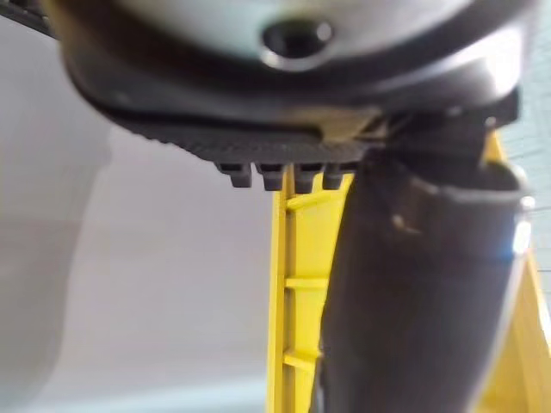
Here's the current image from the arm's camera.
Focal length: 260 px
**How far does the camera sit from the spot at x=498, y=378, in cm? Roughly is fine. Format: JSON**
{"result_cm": 15}

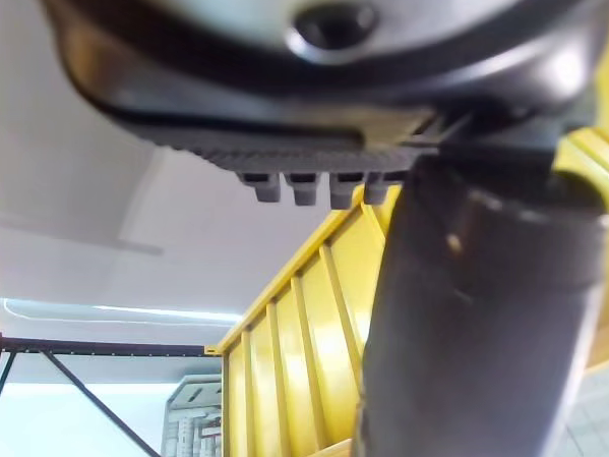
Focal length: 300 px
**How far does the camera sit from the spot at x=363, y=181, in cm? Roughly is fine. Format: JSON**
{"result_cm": 9}

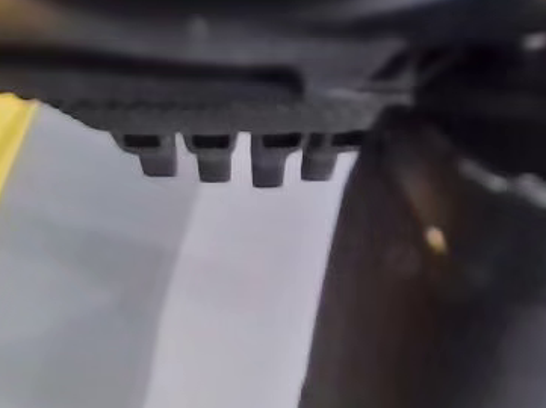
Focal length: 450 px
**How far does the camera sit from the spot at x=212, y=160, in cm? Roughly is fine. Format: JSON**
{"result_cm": 11}

